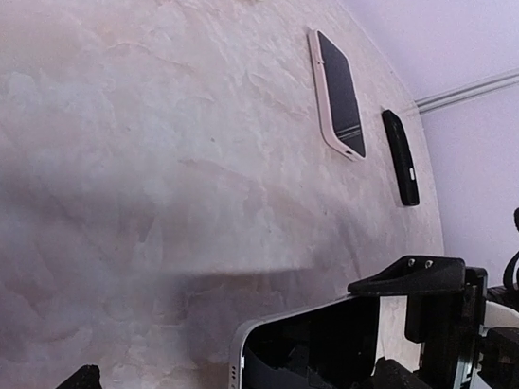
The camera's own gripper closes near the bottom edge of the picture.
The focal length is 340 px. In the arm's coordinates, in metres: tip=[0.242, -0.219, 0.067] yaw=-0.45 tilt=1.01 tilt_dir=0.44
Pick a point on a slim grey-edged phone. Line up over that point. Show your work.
Slim grey-edged phone: pixel (337, 100)
Where the gripper would land: (138, 359)
Gap right in the picture ≈ 0.194 m
Gap up in the picture ≈ 0.219 m
Picture right, in the arm's axes = (cos(yaw), sin(yaw)) = (cos(-0.45), sin(-0.45)) = (0.900, -0.435)
Picture up, in the arm's axes = (-sin(yaw), cos(yaw)) = (0.435, 0.900)
Move = gap right × picture right + gap up × picture up = 0.194 × (0.900, -0.435) + 0.219 × (0.435, 0.900) = (0.270, 0.113) m
New position = tip + move = (0.242, -0.219) + (0.270, 0.113) = (0.512, -0.106) m
Distance to move = √(0.270² + 0.113²) = 0.293 m
Lined up before moving (within 0.02 m)? 0.293 ≥ 0.02, so no
